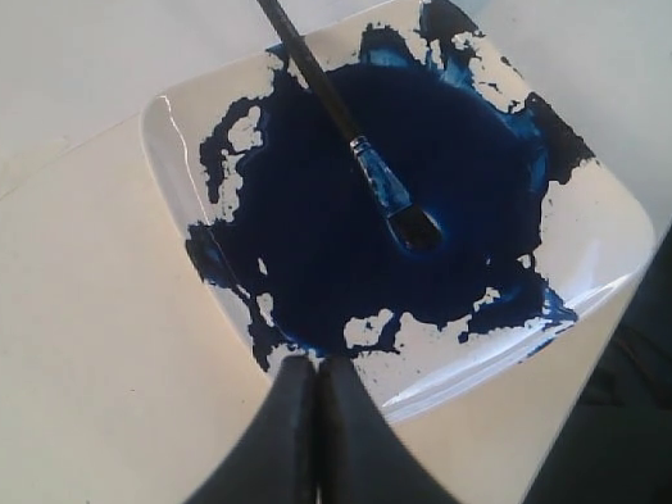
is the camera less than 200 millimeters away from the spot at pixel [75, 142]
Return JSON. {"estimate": false}
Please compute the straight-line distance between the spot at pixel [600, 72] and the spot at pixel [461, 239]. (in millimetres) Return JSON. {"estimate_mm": 177}
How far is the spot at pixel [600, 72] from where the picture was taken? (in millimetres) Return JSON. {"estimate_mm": 441}
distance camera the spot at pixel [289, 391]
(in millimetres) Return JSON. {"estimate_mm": 100}
